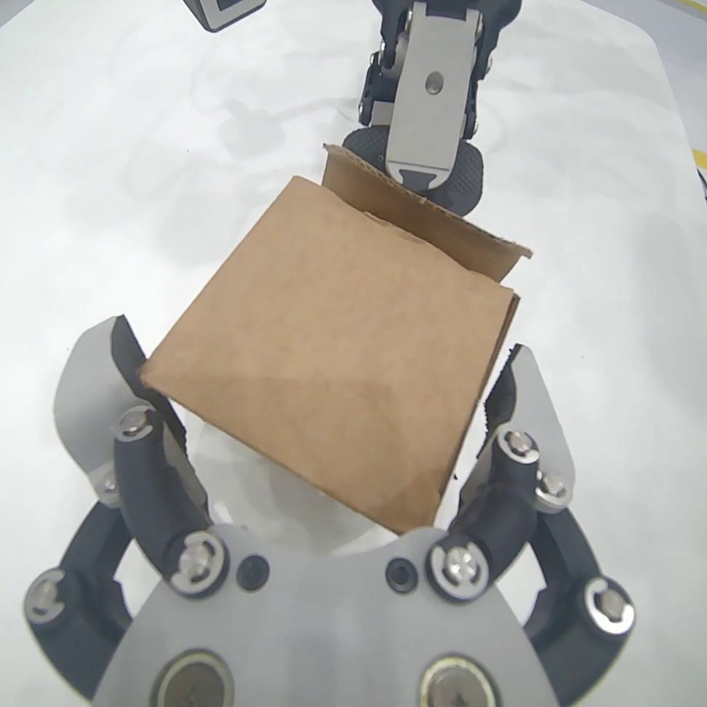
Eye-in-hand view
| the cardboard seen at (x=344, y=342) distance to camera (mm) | 99 |
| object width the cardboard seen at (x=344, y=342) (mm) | 85 |
